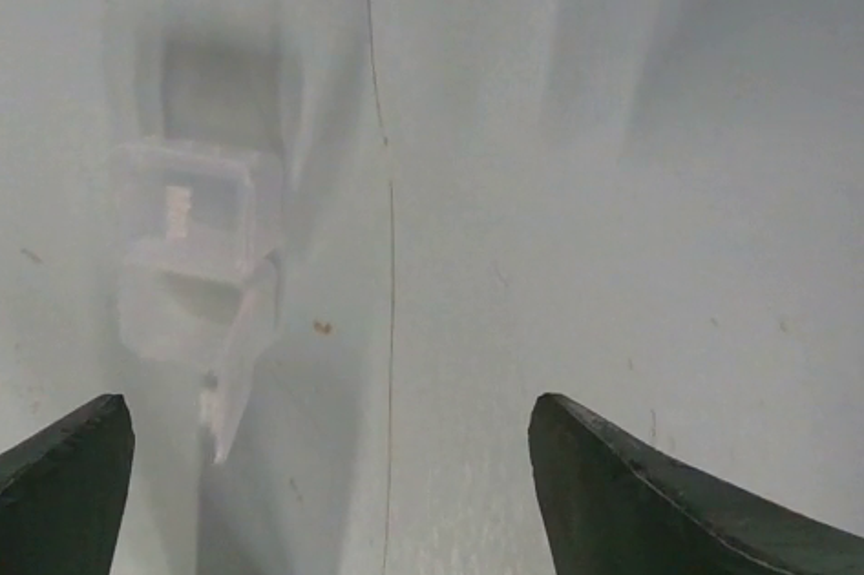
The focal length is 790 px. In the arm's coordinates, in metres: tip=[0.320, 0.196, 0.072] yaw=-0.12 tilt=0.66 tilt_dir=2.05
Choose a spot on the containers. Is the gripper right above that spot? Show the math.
Containers: at (196, 245)
Spot straight below the gripper: (427, 313)
Offset right in the picture ≈ -0.053 m
Offset up in the picture ≈ 0.019 m
Picture right, in the arm's axes = (cos(yaw), sin(yaw)) = (cos(-0.12), sin(-0.12)) = (0.993, -0.120)
Picture up, in the arm's axes = (-sin(yaw), cos(yaw)) = (0.120, 0.993)
Move = offset right × picture right + offset up × picture up = -0.053 × (0.993, -0.120) + 0.019 × (0.120, 0.993) = (-0.050, 0.025) m
New position = tip + move = (0.320, 0.196) + (-0.050, 0.025) = (0.270, 0.221) m
Length of the move = √((-0.050)² + 0.025²) = 0.056 m
Lined up (within 0.02 m)? 0.056 ≥ 0.02, so no
